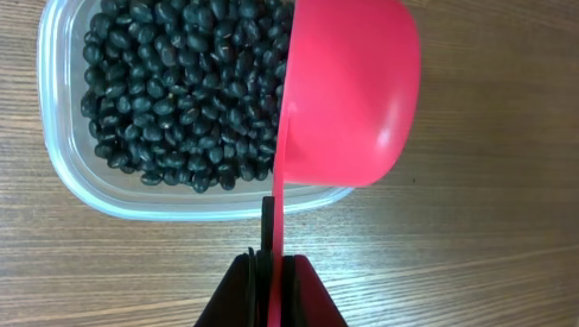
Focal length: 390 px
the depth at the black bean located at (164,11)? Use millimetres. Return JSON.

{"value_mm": 175}

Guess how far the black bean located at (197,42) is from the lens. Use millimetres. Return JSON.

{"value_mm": 181}

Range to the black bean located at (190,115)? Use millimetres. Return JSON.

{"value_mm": 189}

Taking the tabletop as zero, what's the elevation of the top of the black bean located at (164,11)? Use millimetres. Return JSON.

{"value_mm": 53}

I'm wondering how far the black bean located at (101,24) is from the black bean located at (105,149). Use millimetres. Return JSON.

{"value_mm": 57}

